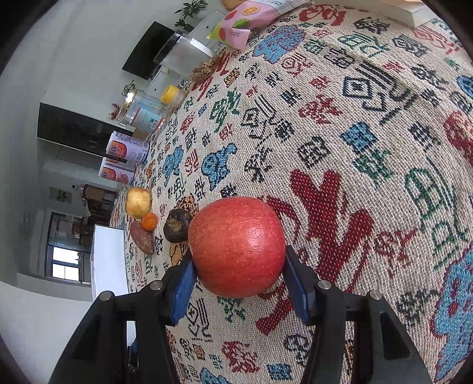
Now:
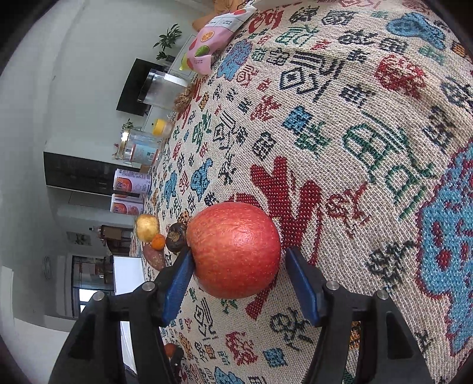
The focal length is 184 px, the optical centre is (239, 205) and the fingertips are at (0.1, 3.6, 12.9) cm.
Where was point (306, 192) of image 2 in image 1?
[357, 220]
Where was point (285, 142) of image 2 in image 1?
[342, 157]
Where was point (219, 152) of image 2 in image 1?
[248, 140]
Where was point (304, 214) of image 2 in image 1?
[350, 243]
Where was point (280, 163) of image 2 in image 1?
[331, 178]
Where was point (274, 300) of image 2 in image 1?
[294, 320]
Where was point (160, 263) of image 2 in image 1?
[149, 246]
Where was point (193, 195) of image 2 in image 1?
[203, 180]
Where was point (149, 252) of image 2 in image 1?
[137, 231]
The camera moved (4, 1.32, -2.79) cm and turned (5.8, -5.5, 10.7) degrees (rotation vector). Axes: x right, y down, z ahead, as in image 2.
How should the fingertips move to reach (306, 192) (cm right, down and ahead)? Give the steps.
Same point in image 1: (357, 220)
Lens distortion: too large to triangulate
Depth by eye ≈ 11.8 cm
Right of the camera ≈ 4.5 cm
Down from the camera ≈ -0.9 cm
From the fingertips = (right, down, depth) - fingertips = (4.5, -0.9, 11.8) - (0.1, 3.6, 12.9) = (4.4, -4.5, -1.1) cm
Is that point where the fingertips would close? no
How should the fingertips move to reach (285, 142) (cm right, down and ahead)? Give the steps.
Same point in image 1: (342, 157)
Lens distortion: too large to triangulate
Depth by eye ≈ 13.6 cm
Right of the camera ≈ 3.7 cm
Down from the camera ≈ -5.0 cm
From the fingertips = (right, down, depth) - fingertips = (3.7, -5.0, 13.6) - (0.1, 3.6, 12.9) = (3.6, -8.6, 0.7) cm
Is that point where the fingertips would close? no
